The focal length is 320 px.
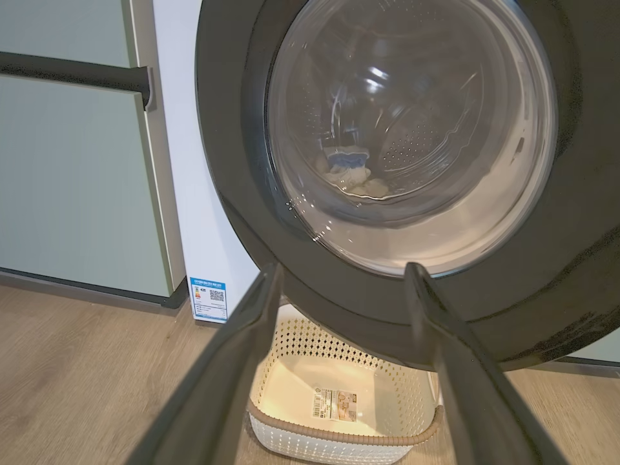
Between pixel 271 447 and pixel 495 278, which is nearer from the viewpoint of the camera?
pixel 495 278

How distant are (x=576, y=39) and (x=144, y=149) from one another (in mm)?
495

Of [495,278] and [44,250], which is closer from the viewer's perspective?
[495,278]

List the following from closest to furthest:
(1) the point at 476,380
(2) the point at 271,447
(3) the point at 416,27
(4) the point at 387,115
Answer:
1. (1) the point at 476,380
2. (3) the point at 416,27
3. (4) the point at 387,115
4. (2) the point at 271,447

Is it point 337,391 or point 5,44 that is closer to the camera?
point 5,44

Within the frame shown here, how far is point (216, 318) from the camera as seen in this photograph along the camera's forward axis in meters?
0.666

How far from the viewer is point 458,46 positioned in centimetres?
33.6

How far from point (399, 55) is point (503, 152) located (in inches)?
7.36

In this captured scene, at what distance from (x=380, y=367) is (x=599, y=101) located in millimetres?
562

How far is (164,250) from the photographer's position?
57.7cm

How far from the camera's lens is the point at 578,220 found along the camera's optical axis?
20.0 cm

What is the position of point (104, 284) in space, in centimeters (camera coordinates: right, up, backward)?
(-39.5, -10.1, -64.9)

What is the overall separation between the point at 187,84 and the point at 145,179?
163 millimetres

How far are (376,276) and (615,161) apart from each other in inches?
9.39

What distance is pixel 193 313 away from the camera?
0.669 metres

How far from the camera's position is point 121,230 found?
22.03 inches

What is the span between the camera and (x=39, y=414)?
54.0 cm

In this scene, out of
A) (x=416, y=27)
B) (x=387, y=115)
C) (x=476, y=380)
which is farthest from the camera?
(x=387, y=115)

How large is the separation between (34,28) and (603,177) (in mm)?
607

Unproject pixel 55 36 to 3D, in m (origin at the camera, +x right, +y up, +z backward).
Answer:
(-0.311, 0.239, -0.393)

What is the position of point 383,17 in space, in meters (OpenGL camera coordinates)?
(0.082, 0.244, -0.339)

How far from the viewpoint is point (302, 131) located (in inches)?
16.98

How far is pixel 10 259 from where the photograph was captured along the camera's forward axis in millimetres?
644
